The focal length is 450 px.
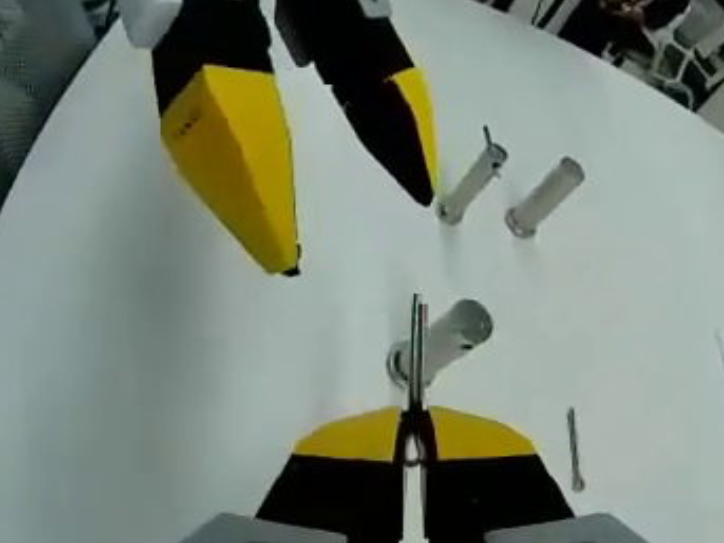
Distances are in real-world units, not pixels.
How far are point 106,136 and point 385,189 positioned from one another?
0.18 meters

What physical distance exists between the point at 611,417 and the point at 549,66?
16.17 inches

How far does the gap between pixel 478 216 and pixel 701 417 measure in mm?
254

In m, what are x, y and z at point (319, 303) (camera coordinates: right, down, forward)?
(-0.021, 0.016, 0.227)

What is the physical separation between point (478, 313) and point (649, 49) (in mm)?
2311

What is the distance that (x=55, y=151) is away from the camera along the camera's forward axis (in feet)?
0.70

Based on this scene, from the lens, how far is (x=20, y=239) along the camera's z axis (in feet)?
0.60

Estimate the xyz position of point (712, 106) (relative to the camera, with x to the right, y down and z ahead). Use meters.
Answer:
(2.525, -1.104, 2.329)

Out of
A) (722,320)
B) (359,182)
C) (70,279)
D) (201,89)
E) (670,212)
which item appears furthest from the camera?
(670,212)

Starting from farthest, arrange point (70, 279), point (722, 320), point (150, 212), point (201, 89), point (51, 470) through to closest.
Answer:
point (722, 320) → point (150, 212) → point (70, 279) → point (51, 470) → point (201, 89)

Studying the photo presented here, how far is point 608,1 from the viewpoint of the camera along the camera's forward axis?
1630mm

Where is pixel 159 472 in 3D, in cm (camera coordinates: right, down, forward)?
(-8.6, 8.8, 16.3)

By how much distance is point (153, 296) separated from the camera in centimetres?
19.9

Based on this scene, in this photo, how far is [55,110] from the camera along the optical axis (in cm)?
22.3

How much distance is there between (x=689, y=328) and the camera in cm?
31.7

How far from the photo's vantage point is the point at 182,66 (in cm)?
8.4

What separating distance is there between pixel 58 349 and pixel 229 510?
0.10 m

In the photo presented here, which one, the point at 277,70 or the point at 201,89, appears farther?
the point at 277,70

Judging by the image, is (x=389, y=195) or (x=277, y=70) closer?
(x=389, y=195)

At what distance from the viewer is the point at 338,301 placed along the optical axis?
23.1 centimetres

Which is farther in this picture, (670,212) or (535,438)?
(670,212)

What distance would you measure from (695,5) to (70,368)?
2939 mm

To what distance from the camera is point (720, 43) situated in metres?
2.00
